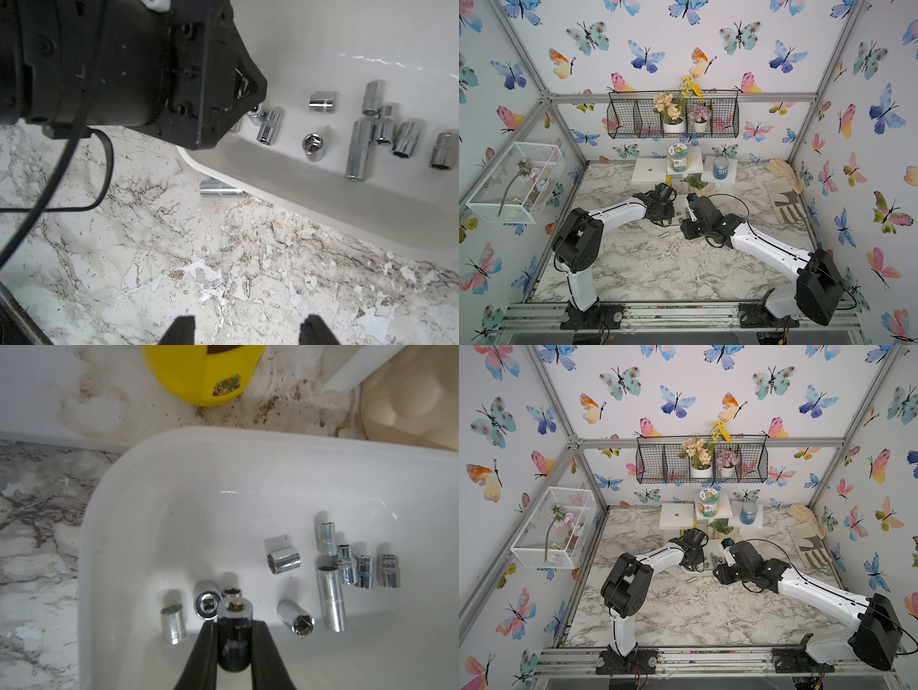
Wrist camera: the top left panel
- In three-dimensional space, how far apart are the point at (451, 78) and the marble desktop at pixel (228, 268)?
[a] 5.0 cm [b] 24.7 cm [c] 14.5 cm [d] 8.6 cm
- [b]
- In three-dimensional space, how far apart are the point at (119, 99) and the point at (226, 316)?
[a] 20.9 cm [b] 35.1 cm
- [a]
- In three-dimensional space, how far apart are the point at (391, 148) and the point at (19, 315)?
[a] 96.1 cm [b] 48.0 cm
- [b]
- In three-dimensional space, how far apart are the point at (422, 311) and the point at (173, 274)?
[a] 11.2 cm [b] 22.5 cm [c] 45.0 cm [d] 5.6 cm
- [b]
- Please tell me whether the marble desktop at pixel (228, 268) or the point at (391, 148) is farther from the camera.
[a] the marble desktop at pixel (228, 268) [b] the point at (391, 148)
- [a]
